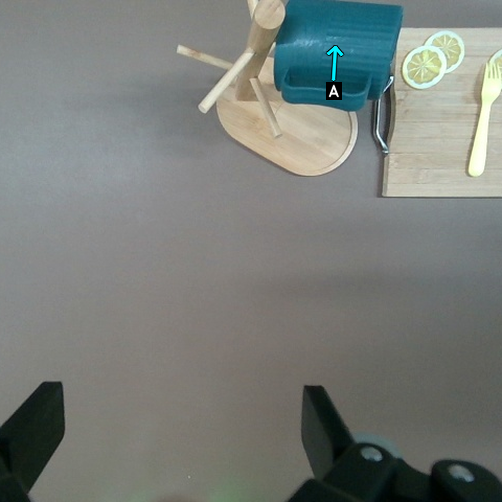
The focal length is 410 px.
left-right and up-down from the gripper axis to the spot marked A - Right 114 millimeters, then up 218 millimeters.
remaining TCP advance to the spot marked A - 188 millimeters.
